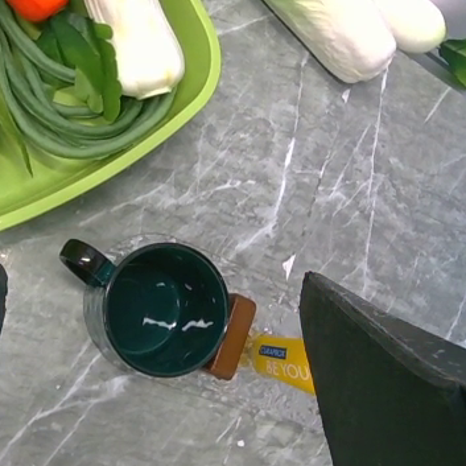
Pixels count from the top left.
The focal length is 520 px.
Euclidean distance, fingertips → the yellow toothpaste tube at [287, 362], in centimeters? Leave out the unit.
22.2
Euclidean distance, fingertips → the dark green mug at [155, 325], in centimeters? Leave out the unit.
27.8
